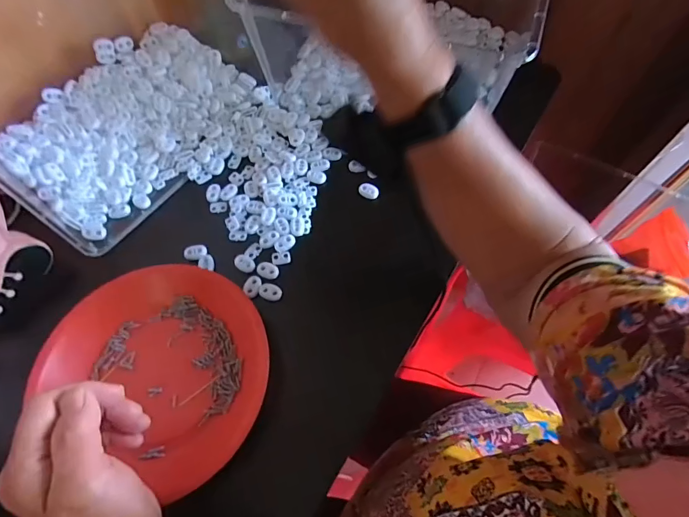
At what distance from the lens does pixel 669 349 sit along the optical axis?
19.0 cm

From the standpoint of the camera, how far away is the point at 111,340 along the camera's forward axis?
14.43 inches

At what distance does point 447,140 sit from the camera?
256 mm

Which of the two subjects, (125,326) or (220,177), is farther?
(220,177)

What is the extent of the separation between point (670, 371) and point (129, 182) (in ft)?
1.605

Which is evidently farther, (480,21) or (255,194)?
(480,21)

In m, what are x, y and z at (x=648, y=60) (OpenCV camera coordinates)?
(0.456, -0.296, 0.588)

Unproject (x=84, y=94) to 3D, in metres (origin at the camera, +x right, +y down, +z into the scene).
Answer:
(-0.297, -0.187, 0.448)

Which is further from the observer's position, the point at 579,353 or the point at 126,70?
the point at 126,70

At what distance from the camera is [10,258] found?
1.210 ft

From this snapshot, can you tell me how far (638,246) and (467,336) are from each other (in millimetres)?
320

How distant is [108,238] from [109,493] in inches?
11.24

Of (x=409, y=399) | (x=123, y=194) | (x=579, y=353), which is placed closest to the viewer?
(x=579, y=353)

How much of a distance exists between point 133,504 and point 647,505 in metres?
0.250

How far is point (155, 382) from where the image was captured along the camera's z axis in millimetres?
349

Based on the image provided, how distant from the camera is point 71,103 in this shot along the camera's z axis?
0.441 m

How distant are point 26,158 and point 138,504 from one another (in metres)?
0.375

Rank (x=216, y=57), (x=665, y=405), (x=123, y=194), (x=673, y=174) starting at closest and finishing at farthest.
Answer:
1. (x=665, y=405)
2. (x=123, y=194)
3. (x=216, y=57)
4. (x=673, y=174)

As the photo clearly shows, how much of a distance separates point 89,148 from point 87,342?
21.7 centimetres

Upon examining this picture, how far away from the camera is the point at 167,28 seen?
0.490 metres

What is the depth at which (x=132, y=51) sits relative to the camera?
475mm

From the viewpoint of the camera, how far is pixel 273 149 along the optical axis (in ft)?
1.546

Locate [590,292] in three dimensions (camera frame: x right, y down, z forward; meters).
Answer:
(0.151, 0.021, 0.241)
